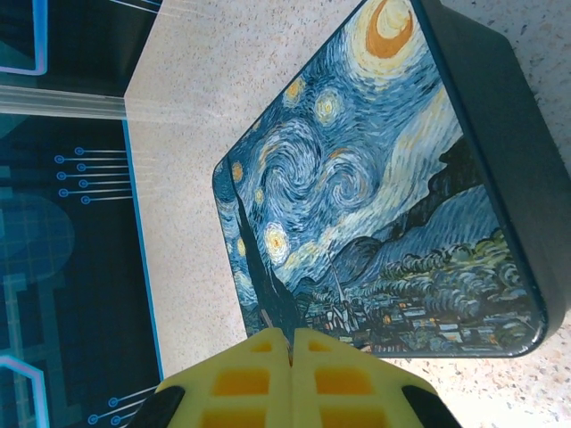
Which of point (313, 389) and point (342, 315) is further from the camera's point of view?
point (342, 315)

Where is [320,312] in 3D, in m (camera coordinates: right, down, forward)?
(0.016, 0.044, 0.163)

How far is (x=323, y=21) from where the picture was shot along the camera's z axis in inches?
9.79

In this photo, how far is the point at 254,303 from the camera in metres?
0.213

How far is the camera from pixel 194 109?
450 millimetres

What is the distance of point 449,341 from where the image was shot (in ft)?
0.368

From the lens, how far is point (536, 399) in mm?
160

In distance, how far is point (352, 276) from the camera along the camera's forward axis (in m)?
0.144

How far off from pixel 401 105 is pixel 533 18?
3.41 inches

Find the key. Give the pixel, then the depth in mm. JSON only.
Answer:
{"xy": [268, 317], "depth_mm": 203}

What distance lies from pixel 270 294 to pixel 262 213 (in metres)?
0.046

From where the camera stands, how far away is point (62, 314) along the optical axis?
0.698m

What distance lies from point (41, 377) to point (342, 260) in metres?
0.769

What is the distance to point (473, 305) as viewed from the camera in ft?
0.343

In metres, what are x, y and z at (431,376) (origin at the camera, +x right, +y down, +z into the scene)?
(0.085, 0.094, 0.204)

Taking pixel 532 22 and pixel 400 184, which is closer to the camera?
pixel 400 184

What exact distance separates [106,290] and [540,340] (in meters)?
0.811

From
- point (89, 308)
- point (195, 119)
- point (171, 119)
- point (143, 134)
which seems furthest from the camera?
point (89, 308)
